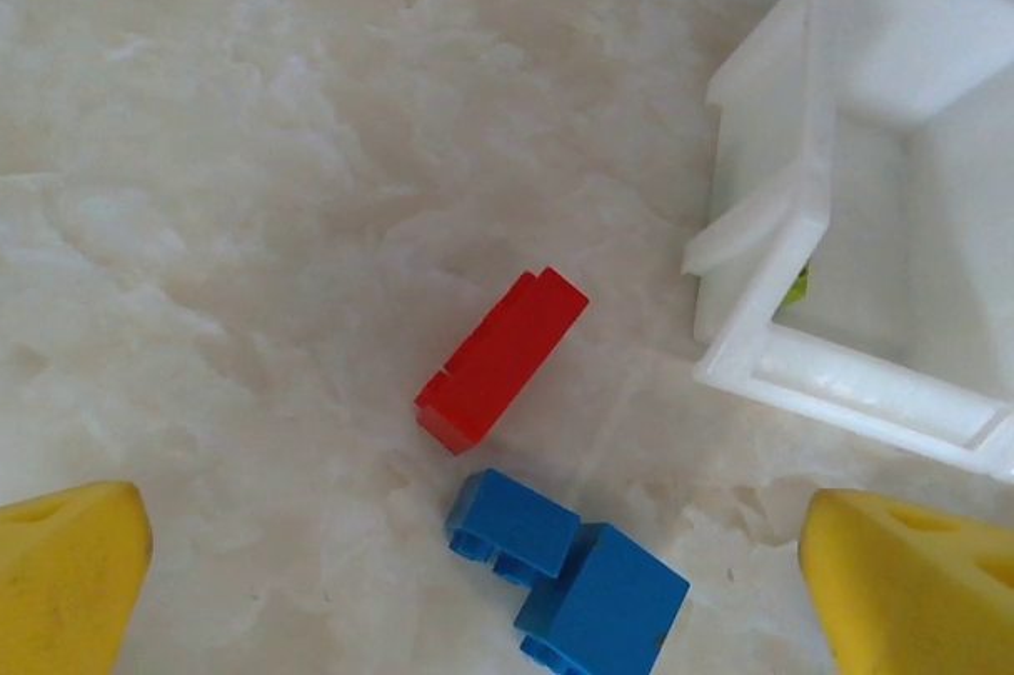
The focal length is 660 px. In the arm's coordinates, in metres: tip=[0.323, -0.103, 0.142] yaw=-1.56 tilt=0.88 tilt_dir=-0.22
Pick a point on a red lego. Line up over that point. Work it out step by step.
Red lego: pixel (504, 357)
Going straight down, the gripper lands at: (367, 537)
Error right in the picture ≈ 0.037 m
Error up in the picture ≈ 0.054 m
Picture right, in the arm's axes = (cos(yaw), sin(yaw)) = (cos(-1.56), sin(-1.56)) = (0.011, -1.000)
Picture up, in the arm's axes = (-sin(yaw), cos(yaw)) = (1.000, 0.011)
Move = error right × picture right + error up × picture up = 0.037 × (0.011, -1.000) + 0.054 × (1.000, 0.011) = (0.054, -0.036) m
New position = tip + move = (0.323, -0.103) + (0.054, -0.036) = (0.377, -0.139) m
Distance to move = √(0.054² + (-0.036)²) = 0.065 m
Lined up already (within 0.02 m)? 0.065 ≥ 0.02, so no
